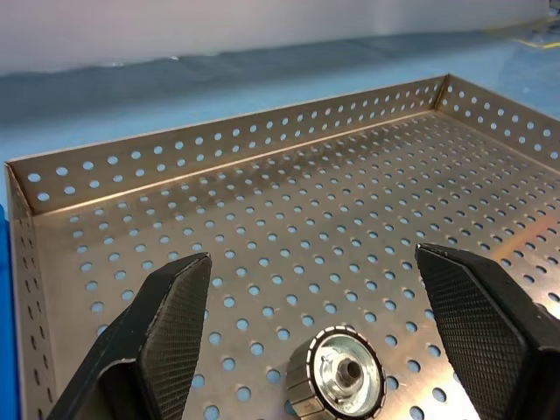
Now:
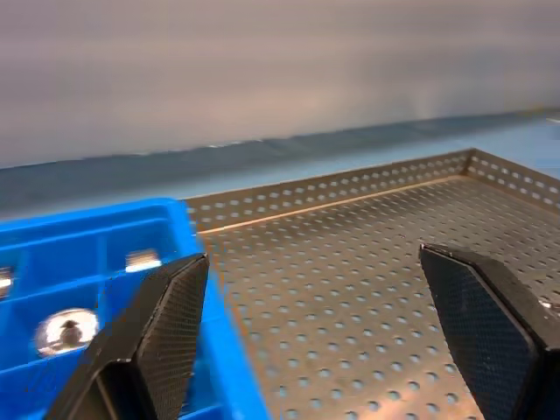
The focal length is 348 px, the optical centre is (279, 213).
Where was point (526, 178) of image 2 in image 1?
[513, 117]
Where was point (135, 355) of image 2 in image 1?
on the gripper
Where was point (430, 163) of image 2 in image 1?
[396, 94]
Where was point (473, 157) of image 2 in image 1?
[448, 87]
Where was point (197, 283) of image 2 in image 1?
on the gripper
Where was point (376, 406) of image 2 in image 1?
out of view
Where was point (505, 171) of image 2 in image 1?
[487, 106]
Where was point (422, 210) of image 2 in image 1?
[387, 160]
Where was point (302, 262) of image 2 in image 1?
[217, 257]
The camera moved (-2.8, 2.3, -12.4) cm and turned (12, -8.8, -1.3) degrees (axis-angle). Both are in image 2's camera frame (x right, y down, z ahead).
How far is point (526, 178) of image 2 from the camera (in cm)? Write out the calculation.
Same point in image 1: (513, 117)
Lens distortion: small
With the camera's turn undone = (513, 117) rotated by (-12, 8.8, 1.3) degrees = (591, 192)
Parallax in x = 591 - 526 = 65 px
Pixels from centre = 591 - 279 = 312 px
Depth = (focal length · move right - pixels from centre · move ahead) / parallax = (348 · (-2.8) - 312 · (-12.4)) / 65 = (-974.4 - (-3868.8)) / 65 = 2894.4 / 65 = 44.5 cm
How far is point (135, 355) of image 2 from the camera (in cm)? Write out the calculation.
Same point in image 1: it moves with the camera, so can't triangulate
Depth ≈ 6.0 cm
